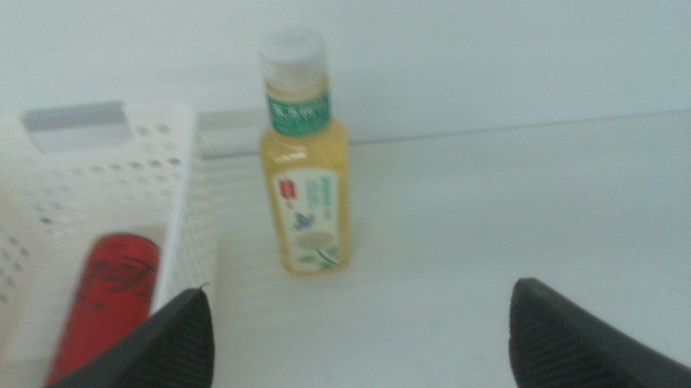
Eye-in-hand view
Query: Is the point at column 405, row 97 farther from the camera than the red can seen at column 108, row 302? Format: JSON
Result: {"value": true}
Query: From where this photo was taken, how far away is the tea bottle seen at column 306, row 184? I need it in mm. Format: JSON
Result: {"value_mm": 321}
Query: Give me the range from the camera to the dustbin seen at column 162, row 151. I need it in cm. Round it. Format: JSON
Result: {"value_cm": 37}
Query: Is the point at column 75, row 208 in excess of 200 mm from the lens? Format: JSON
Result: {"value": true}
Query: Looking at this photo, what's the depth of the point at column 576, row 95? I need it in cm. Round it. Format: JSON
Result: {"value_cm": 52}
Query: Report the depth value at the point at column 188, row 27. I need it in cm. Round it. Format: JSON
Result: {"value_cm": 42}
